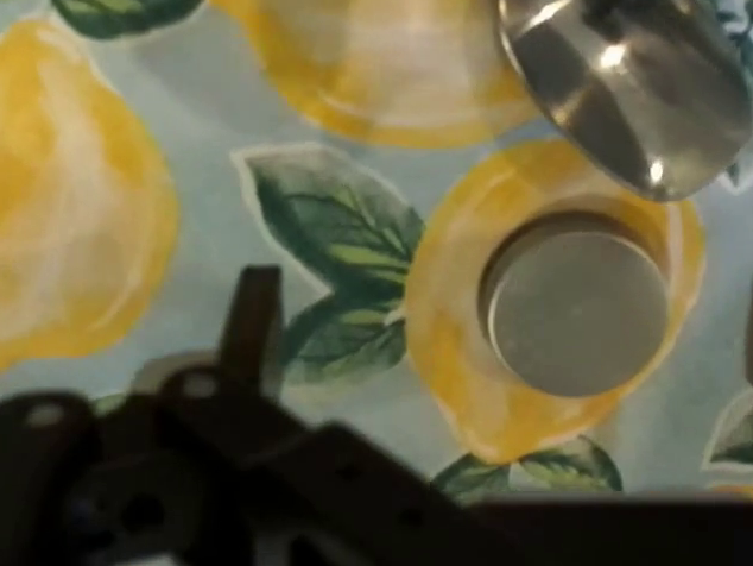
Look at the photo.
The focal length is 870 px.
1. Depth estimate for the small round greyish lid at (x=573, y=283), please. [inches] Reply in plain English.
The distance between the lens and the small round greyish lid at (x=573, y=283) is 7.8 inches.
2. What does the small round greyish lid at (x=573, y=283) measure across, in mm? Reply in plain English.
A gripper closing on the small round greyish lid at (x=573, y=283) needs an opening of about 44 millimetres.
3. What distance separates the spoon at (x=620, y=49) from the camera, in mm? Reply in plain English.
Seen from the camera, the spoon at (x=620, y=49) lies at a depth of 170 millimetres.
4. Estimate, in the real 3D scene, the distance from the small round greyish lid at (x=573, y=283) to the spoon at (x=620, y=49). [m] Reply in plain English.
The straight-line distance between the small round greyish lid at (x=573, y=283) and the spoon at (x=620, y=49) is 0.056 metres.
